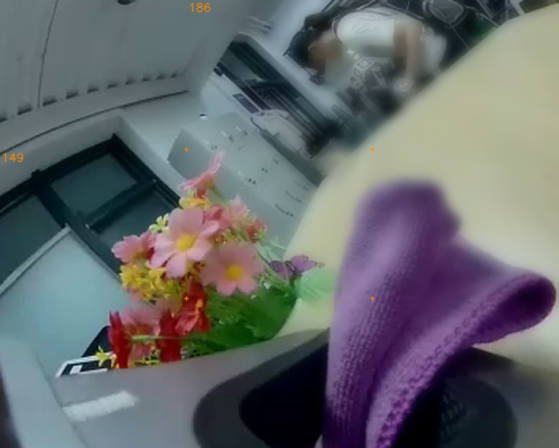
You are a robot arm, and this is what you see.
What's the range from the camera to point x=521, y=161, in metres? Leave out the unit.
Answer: 0.16
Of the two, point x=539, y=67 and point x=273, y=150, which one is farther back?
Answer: point x=273, y=150
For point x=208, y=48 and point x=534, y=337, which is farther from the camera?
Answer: point x=208, y=48
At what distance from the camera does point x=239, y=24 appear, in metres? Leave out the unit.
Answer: 2.55
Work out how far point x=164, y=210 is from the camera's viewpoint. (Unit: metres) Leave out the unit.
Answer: 2.58
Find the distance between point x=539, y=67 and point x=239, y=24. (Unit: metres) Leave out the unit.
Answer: 3.37
